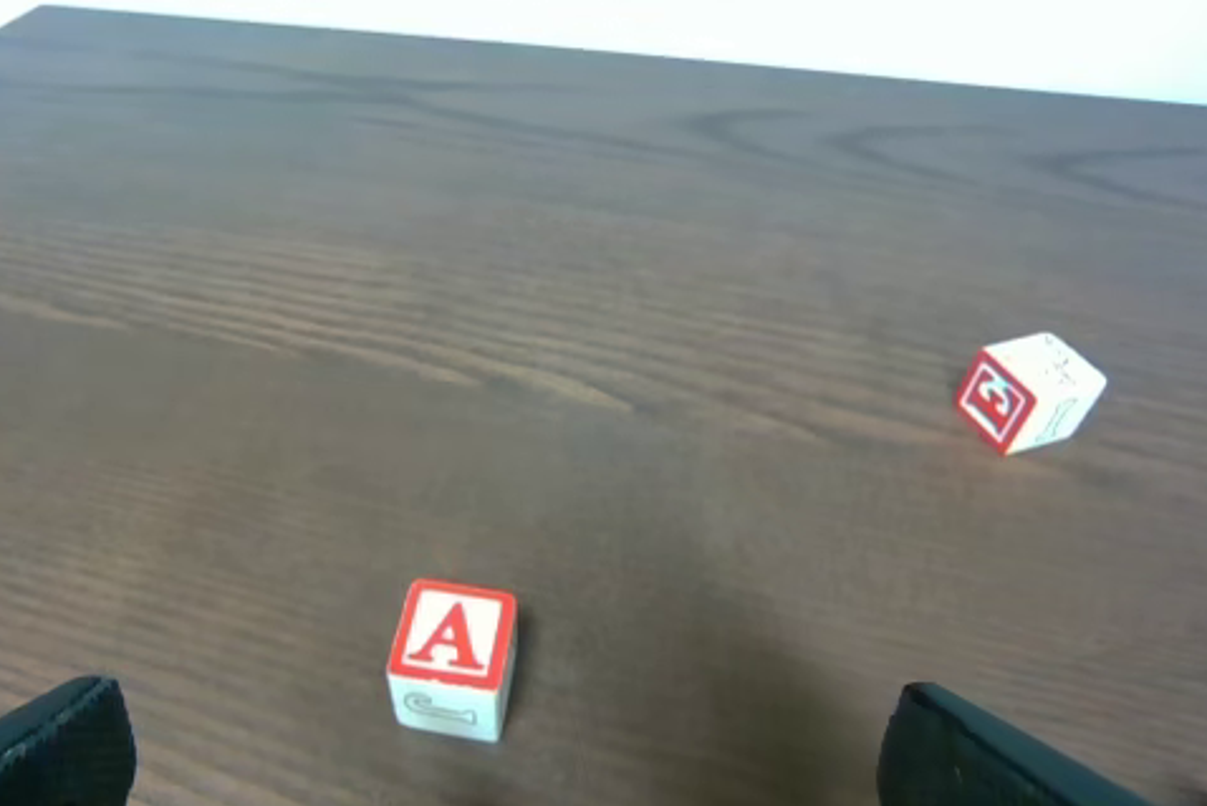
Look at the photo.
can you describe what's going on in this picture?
two small red and white letter blocks are sitting apart from each other on a dark wood surface. the nearer one has a red letter a on top, and the other is farther back on the right. the dark tips of the gripper poke in at the bottom corners.
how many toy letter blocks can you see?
there are two letter blocks.
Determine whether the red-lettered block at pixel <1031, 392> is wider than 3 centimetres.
yes
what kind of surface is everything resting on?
a dark brown wood-grain surface
